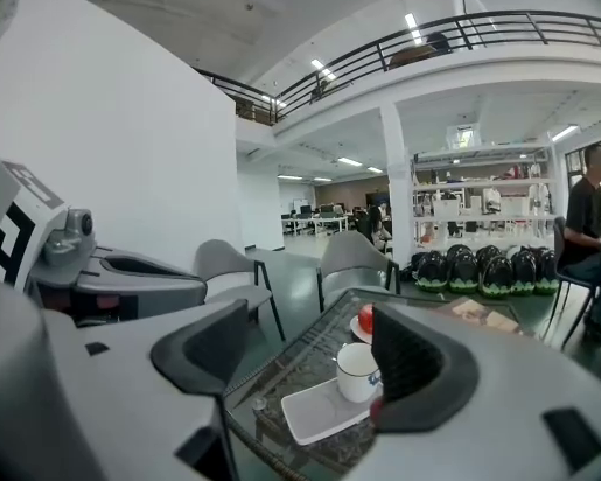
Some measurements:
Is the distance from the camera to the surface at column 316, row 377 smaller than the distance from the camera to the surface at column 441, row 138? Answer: yep
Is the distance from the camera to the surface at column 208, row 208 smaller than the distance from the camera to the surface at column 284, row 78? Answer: yep
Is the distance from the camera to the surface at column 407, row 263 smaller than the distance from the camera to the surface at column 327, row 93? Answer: yep
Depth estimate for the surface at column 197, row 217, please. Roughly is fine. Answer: 1.1 meters
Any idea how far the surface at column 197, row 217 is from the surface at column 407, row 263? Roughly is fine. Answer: 2.6 meters
